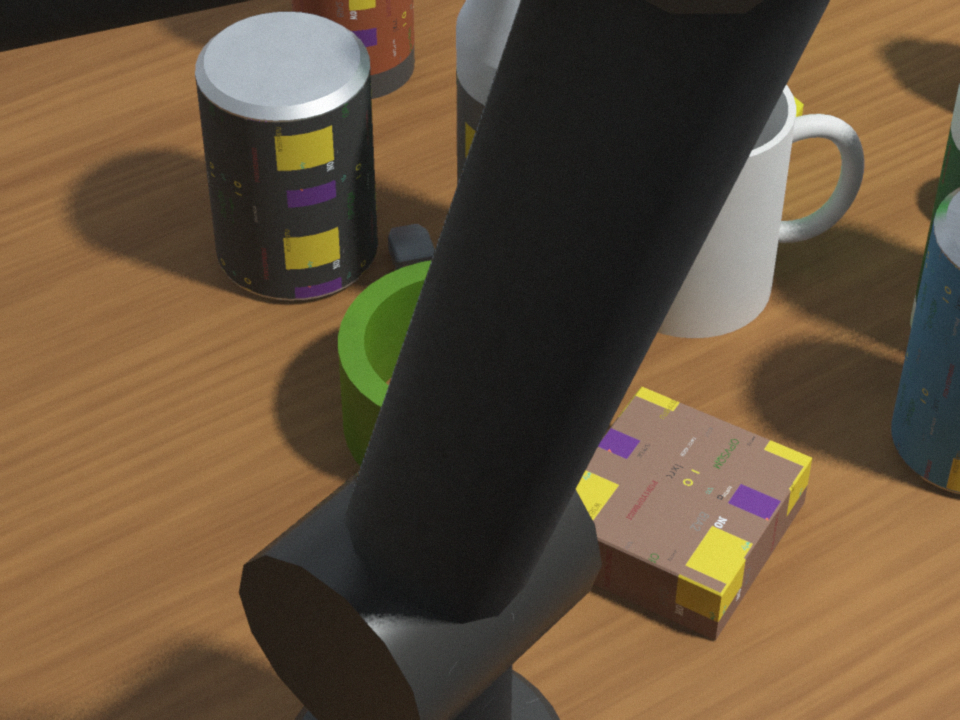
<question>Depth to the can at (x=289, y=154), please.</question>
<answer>About 86.3 cm.</answer>
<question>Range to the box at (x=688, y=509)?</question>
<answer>About 80.4 cm.</answer>
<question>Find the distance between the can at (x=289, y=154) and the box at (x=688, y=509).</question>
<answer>About 22.4 cm.</answer>
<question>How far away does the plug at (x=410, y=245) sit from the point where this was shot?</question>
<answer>About 94.0 cm.</answer>
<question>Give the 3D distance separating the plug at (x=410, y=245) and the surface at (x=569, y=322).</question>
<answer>About 46.6 cm.</answer>
